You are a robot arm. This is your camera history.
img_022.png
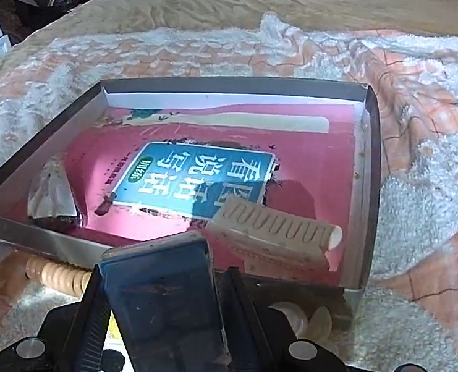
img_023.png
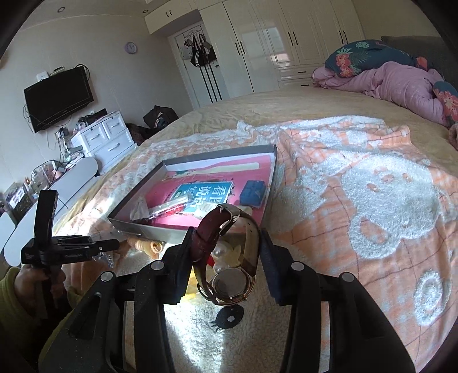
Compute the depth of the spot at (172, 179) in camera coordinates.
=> 43.0 centimetres
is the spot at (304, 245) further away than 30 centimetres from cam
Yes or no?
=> no
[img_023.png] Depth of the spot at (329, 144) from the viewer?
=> 34.6 centimetres
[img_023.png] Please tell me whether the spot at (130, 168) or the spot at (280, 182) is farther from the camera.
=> the spot at (130, 168)
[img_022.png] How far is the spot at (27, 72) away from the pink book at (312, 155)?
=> 57.0 centimetres
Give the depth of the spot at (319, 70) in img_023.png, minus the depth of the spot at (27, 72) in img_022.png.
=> 42.2 centimetres
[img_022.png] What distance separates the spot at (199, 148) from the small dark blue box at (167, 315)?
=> 25.3 centimetres
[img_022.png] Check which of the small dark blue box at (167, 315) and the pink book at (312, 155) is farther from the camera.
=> the pink book
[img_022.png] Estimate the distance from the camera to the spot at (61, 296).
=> 23.1 centimetres
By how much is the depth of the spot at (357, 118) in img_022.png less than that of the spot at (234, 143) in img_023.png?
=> 15.7 centimetres
